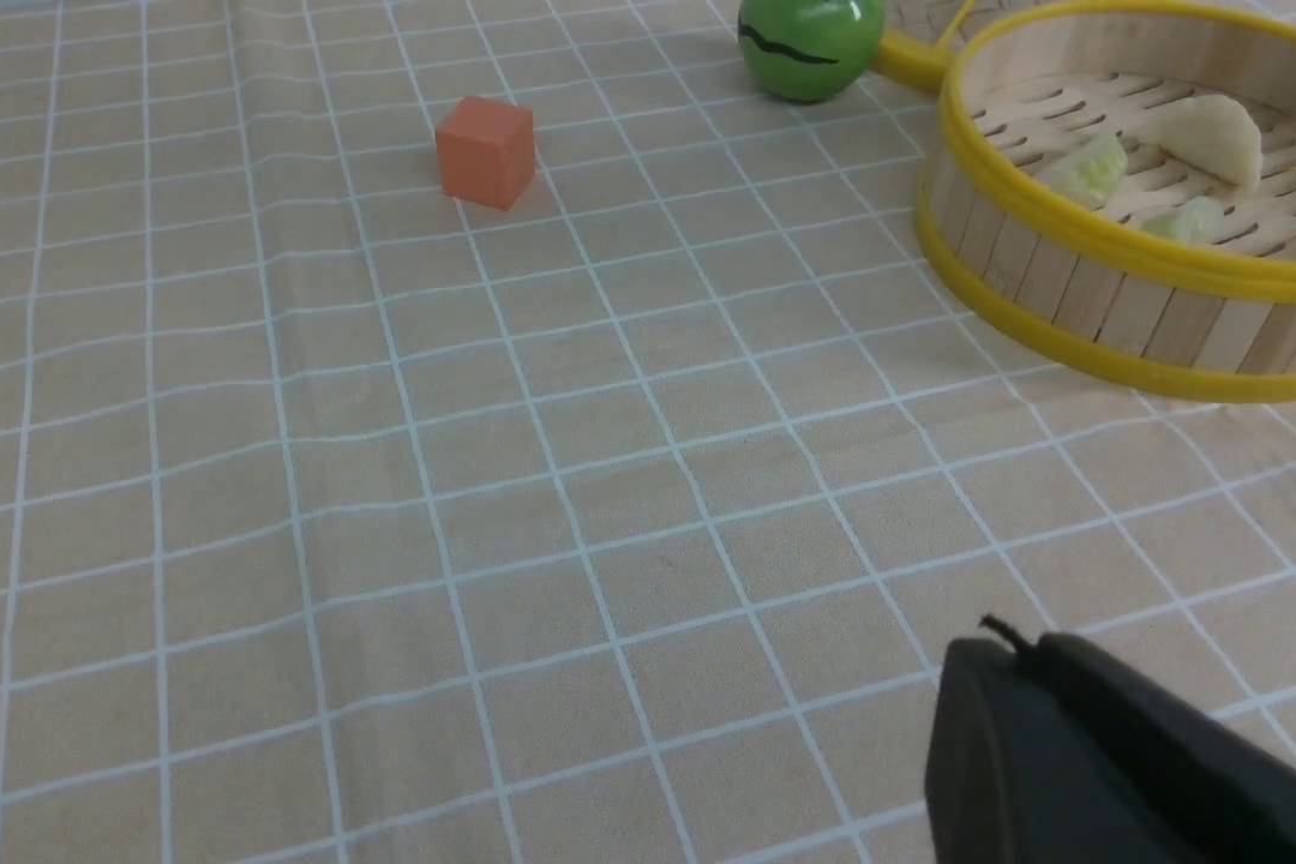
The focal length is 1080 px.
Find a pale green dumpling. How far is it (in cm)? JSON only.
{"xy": [1084, 175], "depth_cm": 48.1}
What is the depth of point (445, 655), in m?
0.35
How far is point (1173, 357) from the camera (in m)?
0.44
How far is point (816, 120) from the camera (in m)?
0.59
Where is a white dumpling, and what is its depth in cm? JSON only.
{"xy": [1200, 127], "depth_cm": 49.1}
